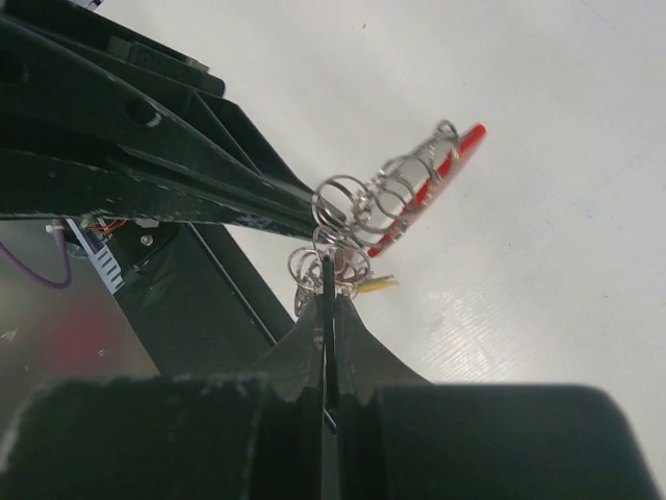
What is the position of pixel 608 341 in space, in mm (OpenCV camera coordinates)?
(259, 81, 379)

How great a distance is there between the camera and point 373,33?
0.458 m

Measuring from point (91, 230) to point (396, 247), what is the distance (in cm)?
38.6

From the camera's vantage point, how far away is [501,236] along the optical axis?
40.8 cm

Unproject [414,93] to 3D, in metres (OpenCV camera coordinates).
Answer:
(0.088, -0.177, 0.441)

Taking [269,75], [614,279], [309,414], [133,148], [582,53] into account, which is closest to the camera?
[309,414]

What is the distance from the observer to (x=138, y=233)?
0.486m

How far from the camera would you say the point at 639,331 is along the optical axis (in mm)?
375

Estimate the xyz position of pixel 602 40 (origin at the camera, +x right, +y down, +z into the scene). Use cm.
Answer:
(27.0, -21.7, 40.5)

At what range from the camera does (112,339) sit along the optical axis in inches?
19.13

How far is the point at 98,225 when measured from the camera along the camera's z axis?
510mm

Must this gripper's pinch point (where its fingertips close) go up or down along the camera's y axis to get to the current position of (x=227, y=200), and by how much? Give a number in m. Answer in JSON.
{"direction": "up", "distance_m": 0.037}

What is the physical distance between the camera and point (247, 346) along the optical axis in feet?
1.477

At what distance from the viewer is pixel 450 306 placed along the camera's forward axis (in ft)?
1.353

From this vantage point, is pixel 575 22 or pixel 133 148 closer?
pixel 133 148

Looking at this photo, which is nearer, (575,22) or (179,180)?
(179,180)

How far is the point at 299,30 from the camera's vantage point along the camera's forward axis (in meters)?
0.479

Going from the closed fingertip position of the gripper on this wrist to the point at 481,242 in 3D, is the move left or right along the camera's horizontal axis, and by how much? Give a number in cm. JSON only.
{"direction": "right", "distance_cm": 15.1}

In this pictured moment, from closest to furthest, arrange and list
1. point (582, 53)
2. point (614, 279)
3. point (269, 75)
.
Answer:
point (614, 279), point (582, 53), point (269, 75)

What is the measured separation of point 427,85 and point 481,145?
0.089m

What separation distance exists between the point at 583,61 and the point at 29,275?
69.1 centimetres

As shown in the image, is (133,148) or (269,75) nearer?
(133,148)

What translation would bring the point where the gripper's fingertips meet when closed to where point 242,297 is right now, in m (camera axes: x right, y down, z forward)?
(-0.102, 0.030, 0.311)

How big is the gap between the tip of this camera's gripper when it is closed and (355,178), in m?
0.305

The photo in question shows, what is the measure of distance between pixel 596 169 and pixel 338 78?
0.940 ft

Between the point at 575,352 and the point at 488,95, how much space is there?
0.894 feet

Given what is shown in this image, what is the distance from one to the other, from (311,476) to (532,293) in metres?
0.386
